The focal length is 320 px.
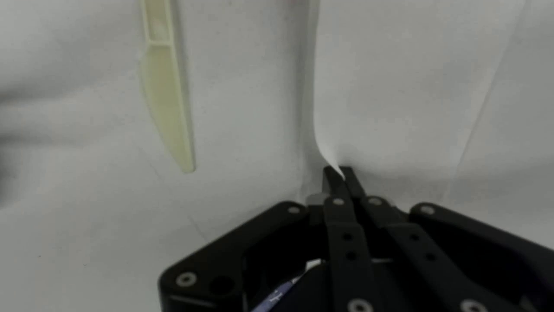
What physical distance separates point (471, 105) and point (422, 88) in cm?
2.6

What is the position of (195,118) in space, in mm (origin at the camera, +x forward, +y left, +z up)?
(157, 41, 19)

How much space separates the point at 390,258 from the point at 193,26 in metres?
0.117

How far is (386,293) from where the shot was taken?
0.273 ft

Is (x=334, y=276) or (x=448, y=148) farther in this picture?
(x=448, y=148)

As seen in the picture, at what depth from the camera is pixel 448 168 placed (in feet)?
0.551

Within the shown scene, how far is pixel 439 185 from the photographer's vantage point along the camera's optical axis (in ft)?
0.569

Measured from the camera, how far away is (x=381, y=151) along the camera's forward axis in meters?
0.161

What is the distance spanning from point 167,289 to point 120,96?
0.105 meters

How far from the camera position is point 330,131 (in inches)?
6.26

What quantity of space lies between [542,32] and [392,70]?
0.061 metres

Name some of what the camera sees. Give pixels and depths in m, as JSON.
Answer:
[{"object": "paper towel", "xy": [398, 87], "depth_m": 0.145}, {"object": "pale yellow knife", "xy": [168, 99], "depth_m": 0.151}]

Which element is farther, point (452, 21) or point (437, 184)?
point (437, 184)

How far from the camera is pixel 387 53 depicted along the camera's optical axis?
0.138 meters

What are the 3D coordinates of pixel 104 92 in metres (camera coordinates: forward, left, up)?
(0.150, 0.082, 0.030)

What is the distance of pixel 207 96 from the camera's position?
0.150 meters

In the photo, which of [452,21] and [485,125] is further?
[485,125]

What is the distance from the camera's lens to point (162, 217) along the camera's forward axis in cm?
19.3
